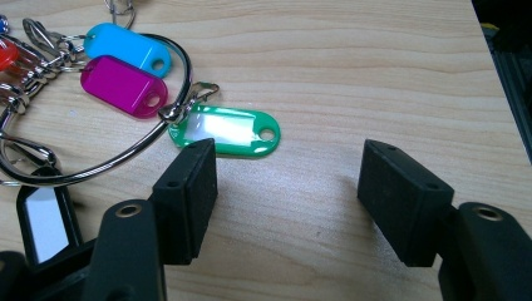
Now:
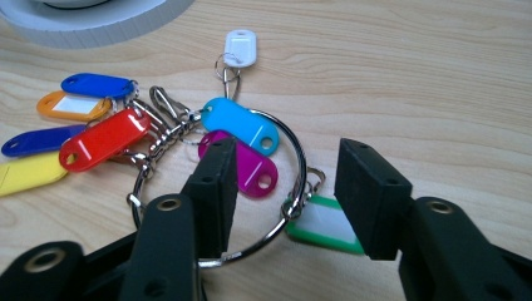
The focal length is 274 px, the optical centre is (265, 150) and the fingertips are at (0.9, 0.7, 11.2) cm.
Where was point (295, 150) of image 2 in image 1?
[185, 66]
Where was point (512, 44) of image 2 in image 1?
out of view
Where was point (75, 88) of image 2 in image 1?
out of view
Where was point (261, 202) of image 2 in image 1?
[150, 122]
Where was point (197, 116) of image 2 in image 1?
[80, 46]
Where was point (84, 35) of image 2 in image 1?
out of view
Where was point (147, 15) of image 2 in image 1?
out of view
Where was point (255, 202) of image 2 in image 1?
[142, 121]
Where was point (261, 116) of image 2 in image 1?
[151, 37]
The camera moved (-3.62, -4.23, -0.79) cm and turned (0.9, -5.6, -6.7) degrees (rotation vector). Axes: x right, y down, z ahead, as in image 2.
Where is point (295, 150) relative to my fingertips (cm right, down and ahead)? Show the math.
Same point in image 1: (185, 66)
Lens distortion: small
Corrected for the turn = (185, 66) rotated by (-0.9, 5.6, 6.7) degrees = (223, 65)
Parallax in y = 65 − 150 = -85 px
Pixels from centre = 65 − 150 = -85 px
Depth = (focal length × move down − pixels from centre × move ahead) ÷ parallax = (274 × (-4.23) − (-85) × (-0.79)) ÷ (-85) = (-1159.02 − 67.15) ÷ (-85) = -1226.17 ÷ (-85) = 14.4 cm
Right of the camera = (x − centre x) × depth ÷ focal length = (295 − 265) × 14.4 ÷ 274 = 1.6 cm
Down from the camera = (y − centre y) × depth ÷ focal length = (150 − 150) × 14.4 ÷ 274 = 0.0 cm
Offset = (right, down, depth) − fingertips = (1.6, 0.0, 14.4) − (0.9, 0.7, 11.2) = (0.7, -0.7, 3.2) cm
If I closed now, would that point be between the fingertips? no
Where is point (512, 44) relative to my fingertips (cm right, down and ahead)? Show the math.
Same point in image 1: out of view, so can't triangulate
Estimated depth ≈ 19.1 cm
Right of the camera ≈ 17.4 cm
Down from the camera ≈ -7.5 cm
Offset = (right, down, depth) − fingertips = (17.4, -7.5, 19.1) − (0.9, 0.7, 11.2) = (16.5, -8.2, 7.9) cm
If I closed now, would that point be between the fingertips? no
